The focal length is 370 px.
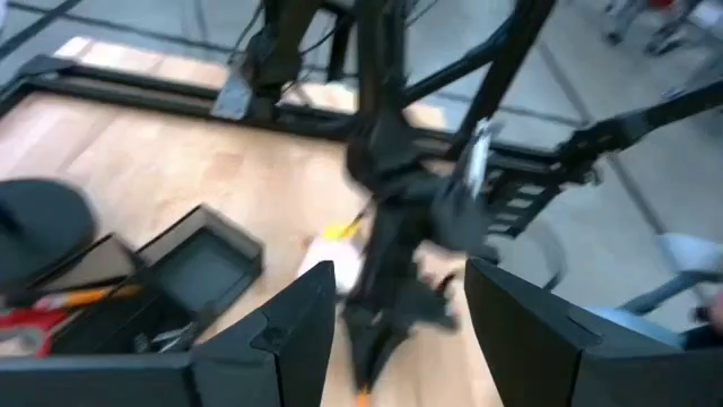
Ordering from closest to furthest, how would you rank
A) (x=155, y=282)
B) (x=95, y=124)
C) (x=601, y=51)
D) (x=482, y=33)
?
1. (x=155, y=282)
2. (x=95, y=124)
3. (x=482, y=33)
4. (x=601, y=51)

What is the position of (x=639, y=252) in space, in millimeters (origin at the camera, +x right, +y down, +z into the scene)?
(1423, 236, 1871)

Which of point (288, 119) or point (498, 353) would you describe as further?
point (288, 119)

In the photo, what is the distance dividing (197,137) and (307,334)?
59.0 centimetres

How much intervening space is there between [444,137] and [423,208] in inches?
16.32

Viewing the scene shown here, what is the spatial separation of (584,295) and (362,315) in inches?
63.64

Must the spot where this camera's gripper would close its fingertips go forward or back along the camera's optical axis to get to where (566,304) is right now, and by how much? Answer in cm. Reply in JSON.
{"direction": "back", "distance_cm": 3.5}

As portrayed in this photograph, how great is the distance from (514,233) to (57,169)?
83.2 cm

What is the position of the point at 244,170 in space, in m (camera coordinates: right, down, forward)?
(-0.185, -0.057, 0.564)

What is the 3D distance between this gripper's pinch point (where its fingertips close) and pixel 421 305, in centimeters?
24.3

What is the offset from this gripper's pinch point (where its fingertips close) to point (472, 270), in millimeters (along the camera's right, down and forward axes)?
(20, -1, -8)

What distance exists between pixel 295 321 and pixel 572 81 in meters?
3.56

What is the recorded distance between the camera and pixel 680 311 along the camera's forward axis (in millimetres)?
1675

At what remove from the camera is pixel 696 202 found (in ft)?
7.50

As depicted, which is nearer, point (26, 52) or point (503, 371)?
point (503, 371)

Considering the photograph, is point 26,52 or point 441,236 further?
point 26,52

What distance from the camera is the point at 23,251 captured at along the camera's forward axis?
38.6 cm

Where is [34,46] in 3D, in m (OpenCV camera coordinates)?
(-1.790, -0.868, 1.967)

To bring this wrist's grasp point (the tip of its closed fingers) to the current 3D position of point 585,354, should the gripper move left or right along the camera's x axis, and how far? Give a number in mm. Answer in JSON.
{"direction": "right", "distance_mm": 24}

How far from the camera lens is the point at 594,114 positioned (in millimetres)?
2699

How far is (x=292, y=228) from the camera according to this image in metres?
0.51

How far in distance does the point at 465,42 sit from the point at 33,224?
3121 mm

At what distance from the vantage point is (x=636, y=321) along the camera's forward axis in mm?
751

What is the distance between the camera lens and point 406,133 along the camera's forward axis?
0.38 metres

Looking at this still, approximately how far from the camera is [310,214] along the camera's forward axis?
0.54 metres

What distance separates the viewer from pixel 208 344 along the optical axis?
6.1 cm

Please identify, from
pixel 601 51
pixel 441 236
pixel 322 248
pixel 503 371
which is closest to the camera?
pixel 503 371
